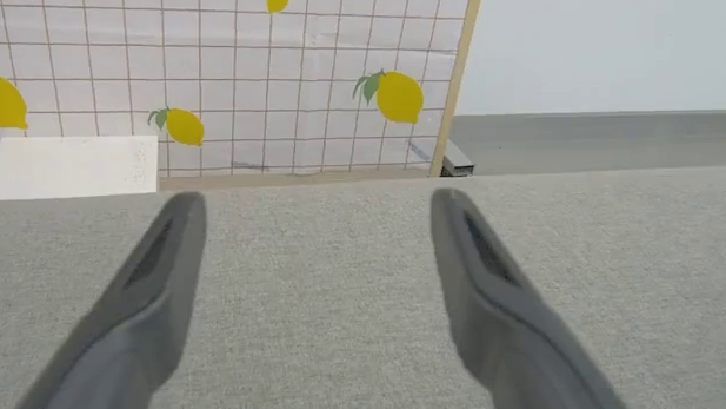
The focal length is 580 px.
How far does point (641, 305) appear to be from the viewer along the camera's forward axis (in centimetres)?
32.2

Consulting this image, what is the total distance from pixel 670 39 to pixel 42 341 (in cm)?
134.9

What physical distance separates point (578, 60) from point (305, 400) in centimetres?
114.9

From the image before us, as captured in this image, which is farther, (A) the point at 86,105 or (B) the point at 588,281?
(A) the point at 86,105

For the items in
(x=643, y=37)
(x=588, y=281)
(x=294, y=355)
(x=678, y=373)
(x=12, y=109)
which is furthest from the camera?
(x=643, y=37)

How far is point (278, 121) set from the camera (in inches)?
34.75

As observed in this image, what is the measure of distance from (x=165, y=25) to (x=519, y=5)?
0.68 meters

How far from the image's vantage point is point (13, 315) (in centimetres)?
25.7

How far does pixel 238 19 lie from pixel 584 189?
53.1cm

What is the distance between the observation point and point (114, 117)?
801mm

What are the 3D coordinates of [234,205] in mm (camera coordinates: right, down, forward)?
(-82, 0, 362)

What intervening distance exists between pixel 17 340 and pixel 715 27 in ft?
4.73

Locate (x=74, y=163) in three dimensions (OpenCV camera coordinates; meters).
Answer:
(-0.395, -0.056, 0.753)

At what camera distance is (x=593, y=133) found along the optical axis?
1355 mm

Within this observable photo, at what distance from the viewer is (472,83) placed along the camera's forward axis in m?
1.17

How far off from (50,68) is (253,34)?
0.28m

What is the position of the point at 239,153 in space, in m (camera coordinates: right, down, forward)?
(-0.194, -0.081, 0.893)

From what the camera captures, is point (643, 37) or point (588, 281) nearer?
point (588, 281)

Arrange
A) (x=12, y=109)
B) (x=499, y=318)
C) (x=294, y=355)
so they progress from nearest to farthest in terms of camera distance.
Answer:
1. (x=499, y=318)
2. (x=294, y=355)
3. (x=12, y=109)

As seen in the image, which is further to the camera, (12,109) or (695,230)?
(12,109)

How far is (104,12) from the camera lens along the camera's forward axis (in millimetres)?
714

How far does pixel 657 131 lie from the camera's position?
142.6 centimetres

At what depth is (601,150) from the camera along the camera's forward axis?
4.318 ft
